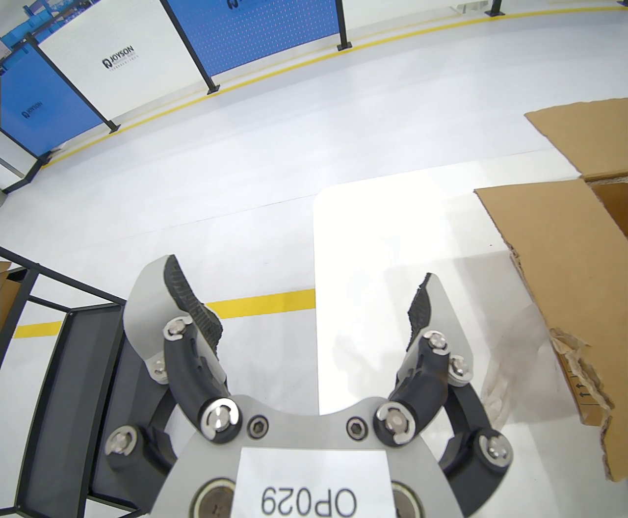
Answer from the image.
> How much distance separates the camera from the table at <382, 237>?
16.2 inches.
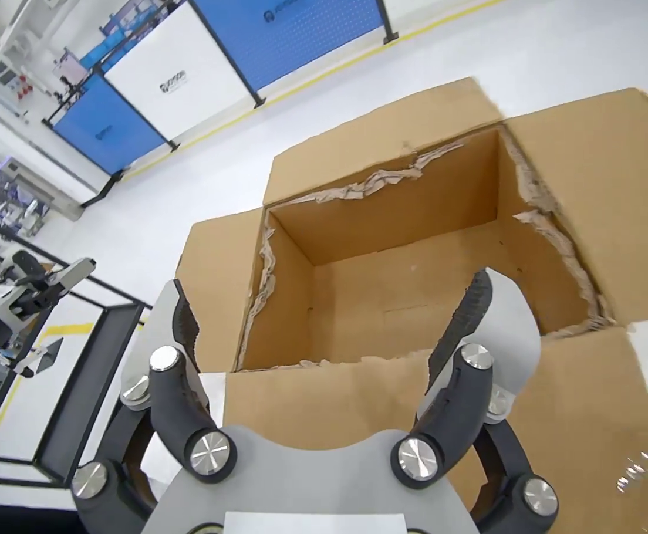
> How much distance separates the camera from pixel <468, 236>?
16.4 inches.
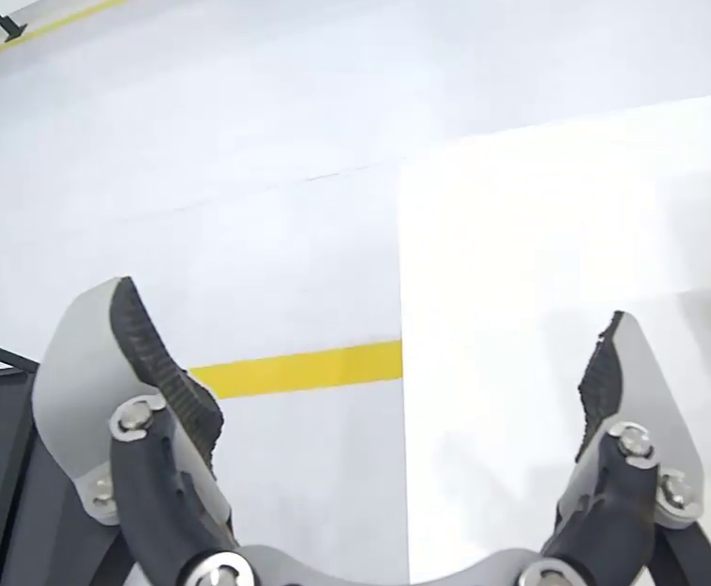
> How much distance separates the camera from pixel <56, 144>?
77.3 inches.
